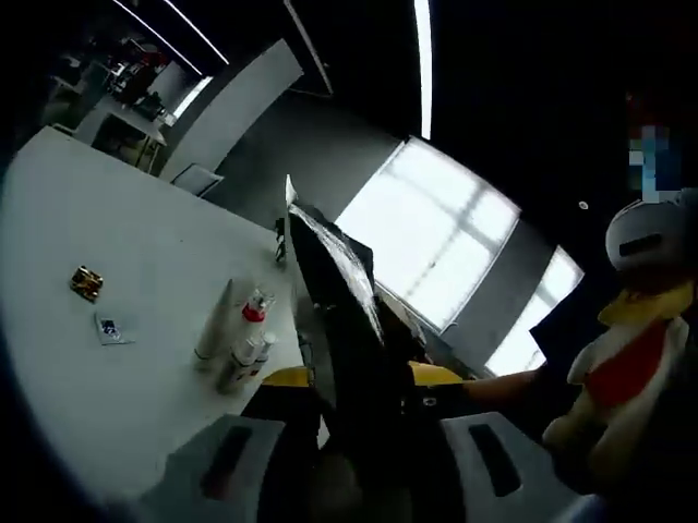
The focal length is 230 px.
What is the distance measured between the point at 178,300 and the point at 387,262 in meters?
2.384

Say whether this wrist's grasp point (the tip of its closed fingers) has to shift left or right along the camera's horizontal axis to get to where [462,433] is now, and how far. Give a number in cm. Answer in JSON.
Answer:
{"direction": "right", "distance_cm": 3.4}

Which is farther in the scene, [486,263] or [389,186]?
[389,186]

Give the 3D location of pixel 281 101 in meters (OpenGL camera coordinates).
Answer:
(-1.255, 2.766, -3.181)

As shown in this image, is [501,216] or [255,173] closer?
[501,216]

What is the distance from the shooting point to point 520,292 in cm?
216.3

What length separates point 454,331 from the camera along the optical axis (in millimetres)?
2295

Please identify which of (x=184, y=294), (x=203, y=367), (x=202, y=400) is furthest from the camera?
(x=184, y=294)

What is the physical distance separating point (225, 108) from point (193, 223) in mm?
2320

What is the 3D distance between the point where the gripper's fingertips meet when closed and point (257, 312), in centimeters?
25.1

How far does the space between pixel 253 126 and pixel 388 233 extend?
9.580ft

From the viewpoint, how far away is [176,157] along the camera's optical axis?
1902mm

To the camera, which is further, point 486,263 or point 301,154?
point 301,154

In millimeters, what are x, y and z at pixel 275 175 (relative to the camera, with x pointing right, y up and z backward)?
(-1103, 1187, -2954)

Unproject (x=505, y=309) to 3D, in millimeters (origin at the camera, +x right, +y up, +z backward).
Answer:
(1740, -569, -2188)

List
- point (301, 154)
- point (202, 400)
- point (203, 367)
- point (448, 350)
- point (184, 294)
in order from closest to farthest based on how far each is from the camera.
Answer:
point (202, 400)
point (203, 367)
point (184, 294)
point (448, 350)
point (301, 154)

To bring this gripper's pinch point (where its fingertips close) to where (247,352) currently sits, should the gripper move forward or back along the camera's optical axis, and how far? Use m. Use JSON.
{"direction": "forward", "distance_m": 0.145}

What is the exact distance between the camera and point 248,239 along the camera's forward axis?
1115 mm

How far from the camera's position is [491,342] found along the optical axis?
7.151 ft

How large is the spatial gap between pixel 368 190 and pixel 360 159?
0.443 m

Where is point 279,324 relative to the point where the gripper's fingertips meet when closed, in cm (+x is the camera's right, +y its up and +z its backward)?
(-21.0, -13.3, -49.7)

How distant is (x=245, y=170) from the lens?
3.055 metres

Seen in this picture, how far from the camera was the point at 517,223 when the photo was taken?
2.262 metres

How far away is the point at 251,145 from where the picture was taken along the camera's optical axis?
3105mm

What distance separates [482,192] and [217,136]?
3393 millimetres

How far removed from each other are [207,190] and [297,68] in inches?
94.78

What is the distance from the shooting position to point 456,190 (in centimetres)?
253.1
